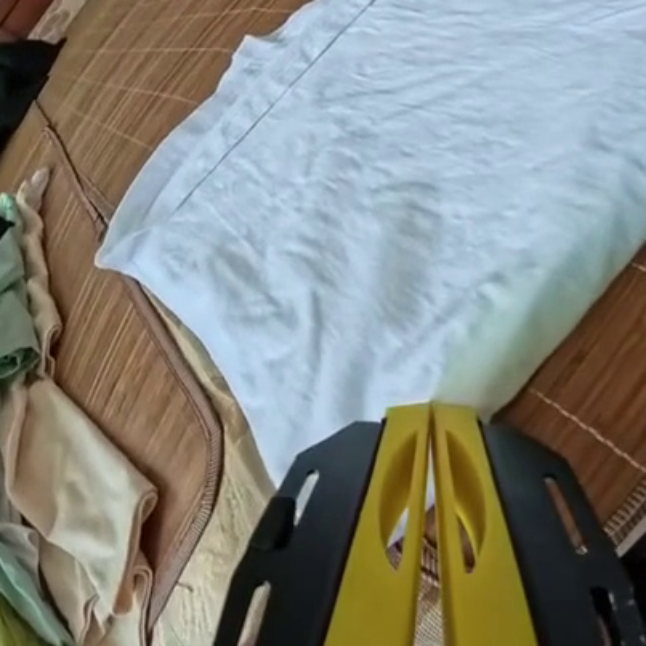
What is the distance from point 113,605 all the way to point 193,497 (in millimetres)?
111

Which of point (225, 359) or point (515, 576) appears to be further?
point (225, 359)

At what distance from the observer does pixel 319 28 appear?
0.373 metres

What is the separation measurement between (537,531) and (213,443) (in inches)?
9.61

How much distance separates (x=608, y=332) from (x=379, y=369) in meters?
0.099

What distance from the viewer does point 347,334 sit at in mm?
221

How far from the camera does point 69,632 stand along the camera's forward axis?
32.9 cm

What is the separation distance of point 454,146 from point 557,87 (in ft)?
0.212

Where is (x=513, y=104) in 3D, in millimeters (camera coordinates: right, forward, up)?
(96, 222, 124)

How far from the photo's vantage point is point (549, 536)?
70mm

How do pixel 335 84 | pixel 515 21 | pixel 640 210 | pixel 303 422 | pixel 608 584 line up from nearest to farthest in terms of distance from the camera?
pixel 608 584 → pixel 640 210 → pixel 303 422 → pixel 515 21 → pixel 335 84

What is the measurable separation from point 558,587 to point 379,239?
0.654 feet

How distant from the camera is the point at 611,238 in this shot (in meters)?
0.145

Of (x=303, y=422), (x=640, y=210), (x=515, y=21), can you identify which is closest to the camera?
(x=640, y=210)

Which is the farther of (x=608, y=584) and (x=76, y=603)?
(x=76, y=603)

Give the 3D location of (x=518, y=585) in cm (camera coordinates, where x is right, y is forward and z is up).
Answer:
(3.2, 6.2, -4.4)

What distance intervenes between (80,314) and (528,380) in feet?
1.589

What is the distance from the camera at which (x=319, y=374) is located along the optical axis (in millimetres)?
221

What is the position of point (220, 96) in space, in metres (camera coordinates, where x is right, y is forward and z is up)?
(-0.105, 0.419, 0.218)

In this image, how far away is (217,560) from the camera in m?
0.237

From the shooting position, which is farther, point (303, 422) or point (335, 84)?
point (335, 84)

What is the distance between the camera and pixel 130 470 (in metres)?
0.332

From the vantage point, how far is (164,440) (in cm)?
32.7
